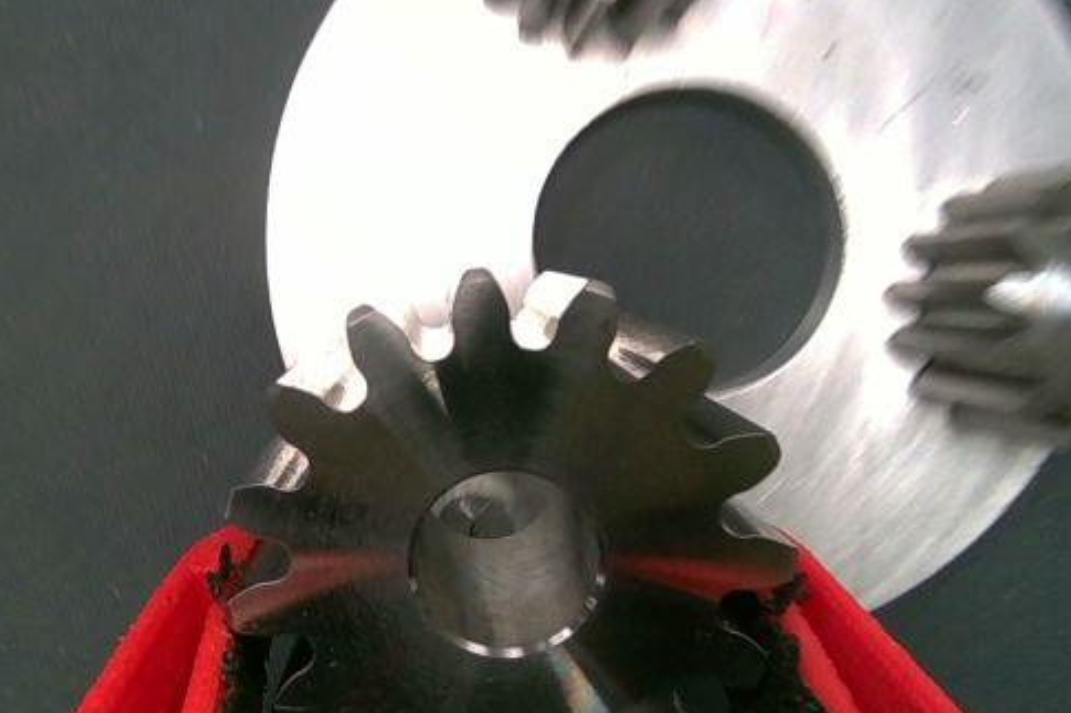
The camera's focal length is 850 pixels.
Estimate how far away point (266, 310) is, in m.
0.145
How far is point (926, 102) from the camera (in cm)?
13.7
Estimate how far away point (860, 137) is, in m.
0.137
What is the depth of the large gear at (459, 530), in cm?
7.6
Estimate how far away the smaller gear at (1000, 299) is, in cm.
12.5
